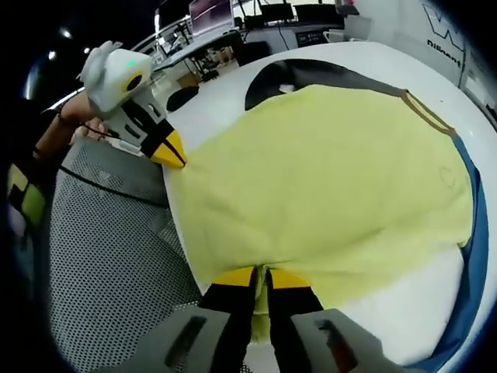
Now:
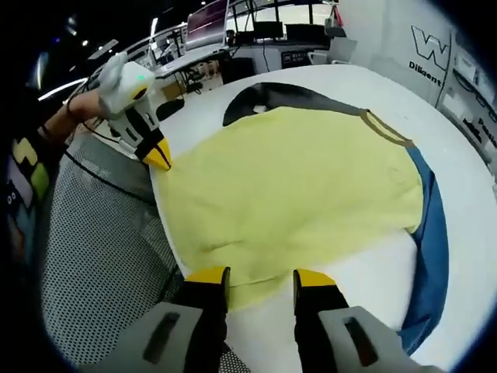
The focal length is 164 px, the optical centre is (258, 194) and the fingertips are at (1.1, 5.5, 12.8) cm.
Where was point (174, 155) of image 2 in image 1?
[190, 149]
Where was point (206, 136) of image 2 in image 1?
[226, 123]
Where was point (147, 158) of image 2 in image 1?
[154, 157]
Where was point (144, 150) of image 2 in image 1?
[150, 148]
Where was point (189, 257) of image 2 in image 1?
[209, 277]
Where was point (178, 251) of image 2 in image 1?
[196, 271]
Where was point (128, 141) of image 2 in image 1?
[129, 139]
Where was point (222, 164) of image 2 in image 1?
[248, 157]
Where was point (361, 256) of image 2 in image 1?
[411, 280]
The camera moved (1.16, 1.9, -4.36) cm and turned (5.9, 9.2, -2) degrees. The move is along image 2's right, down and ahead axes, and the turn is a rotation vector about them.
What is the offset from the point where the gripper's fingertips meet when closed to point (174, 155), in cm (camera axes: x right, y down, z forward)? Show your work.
In image 1: (190, 149)
Lens distortion: too large to triangulate
Estimated depth: about 26.2 cm
Right of the camera: about -15.0 cm
Down from the camera: about -6.9 cm
From the fingertips = (right, down, depth) - fingertips = (-15.0, -6.9, 26.2) - (1.1, 5.5, 12.8) = (-16.1, -12.4, 13.4) cm
Between the fingers? no
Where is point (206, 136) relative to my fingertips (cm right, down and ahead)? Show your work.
In image 1: (226, 123)
Lens distortion: small
Corrected for the turn = (226, 123) rotated by (-5.9, -9.2, 2) degrees = (202, 138)
Shift in x = 202 - 206 = -4 px, too small to triangulate
Estimated depth: about 27.7 cm
Right of the camera: about -9.5 cm
Down from the camera: about -10.6 cm
From the fingertips = (right, down, depth) - fingertips = (-9.5, -10.6, 27.7) - (1.1, 5.5, 12.8) = (-10.6, -16.1, 14.9) cm
Between the fingers? no
